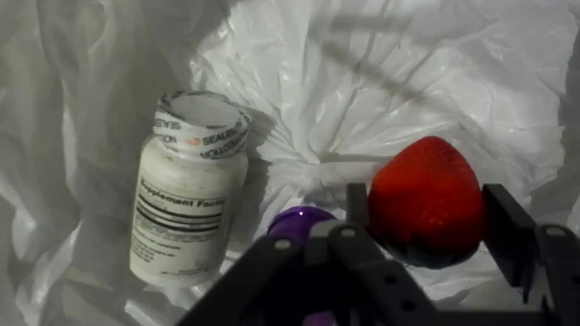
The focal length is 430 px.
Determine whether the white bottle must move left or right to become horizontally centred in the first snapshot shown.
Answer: right
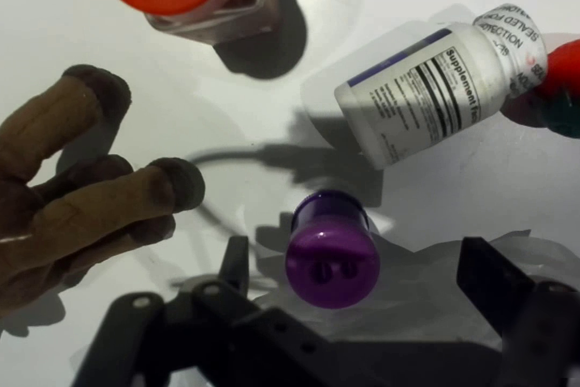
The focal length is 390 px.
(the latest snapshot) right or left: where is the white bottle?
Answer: right
